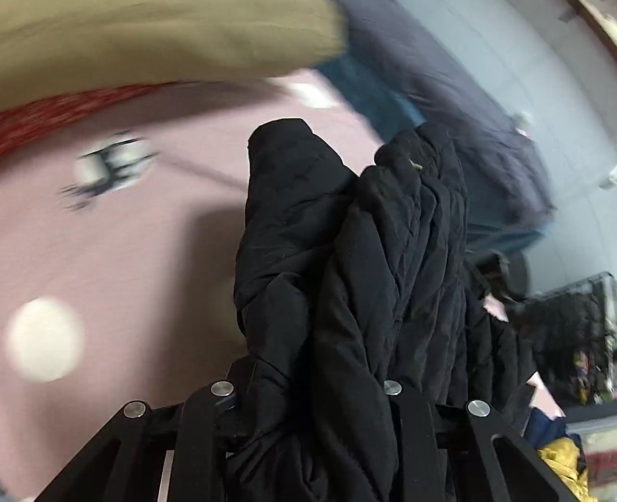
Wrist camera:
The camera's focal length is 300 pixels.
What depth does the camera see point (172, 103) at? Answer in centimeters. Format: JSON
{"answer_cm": 25.5}
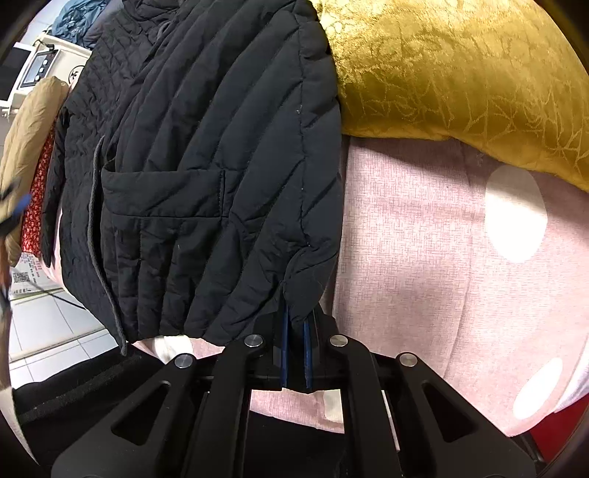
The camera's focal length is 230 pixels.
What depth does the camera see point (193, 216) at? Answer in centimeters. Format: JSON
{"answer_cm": 13.2}
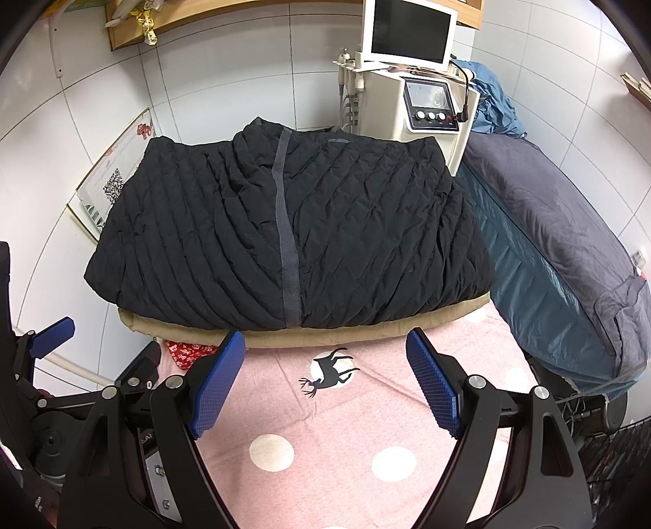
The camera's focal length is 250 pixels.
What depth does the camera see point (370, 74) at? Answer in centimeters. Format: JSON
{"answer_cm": 56.6}
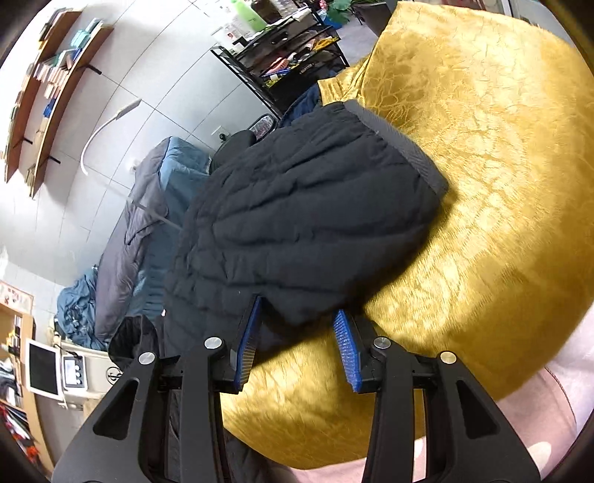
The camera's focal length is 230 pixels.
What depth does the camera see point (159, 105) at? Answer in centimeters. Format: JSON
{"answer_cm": 99.0}
